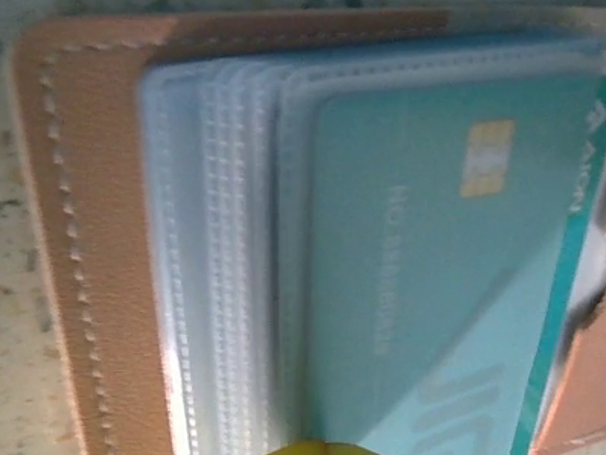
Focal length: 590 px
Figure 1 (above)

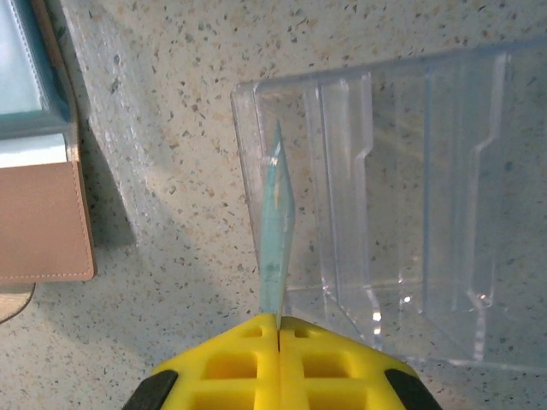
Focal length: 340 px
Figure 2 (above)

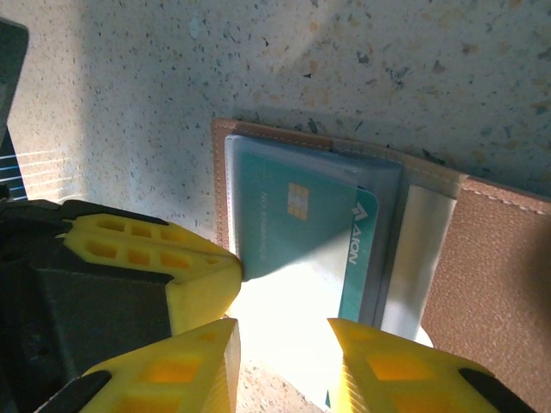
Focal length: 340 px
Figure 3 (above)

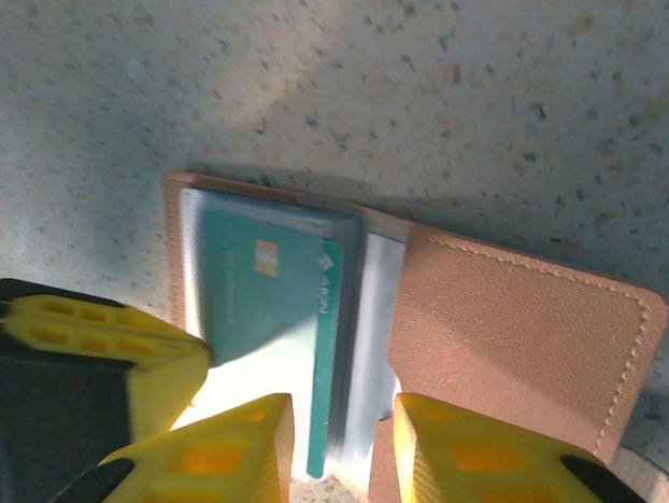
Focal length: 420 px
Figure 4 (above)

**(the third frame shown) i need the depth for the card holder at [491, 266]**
8.0 cm.

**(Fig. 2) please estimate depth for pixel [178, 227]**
17.3 cm.

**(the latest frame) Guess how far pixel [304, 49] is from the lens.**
12.5 cm.

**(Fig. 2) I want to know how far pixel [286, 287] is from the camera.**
17.8 cm.

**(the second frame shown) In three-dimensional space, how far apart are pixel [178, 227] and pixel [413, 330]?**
13.7 cm.

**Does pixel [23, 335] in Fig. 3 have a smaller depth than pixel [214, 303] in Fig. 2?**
Yes.

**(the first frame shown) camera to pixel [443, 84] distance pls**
7.4 cm.

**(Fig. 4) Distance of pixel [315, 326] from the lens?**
12.8 cm.

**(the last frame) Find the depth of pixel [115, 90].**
16.8 cm.

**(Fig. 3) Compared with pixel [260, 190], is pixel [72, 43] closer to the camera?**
No.

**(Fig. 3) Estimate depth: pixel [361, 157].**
10.0 cm.

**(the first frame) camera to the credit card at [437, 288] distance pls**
8.7 cm.

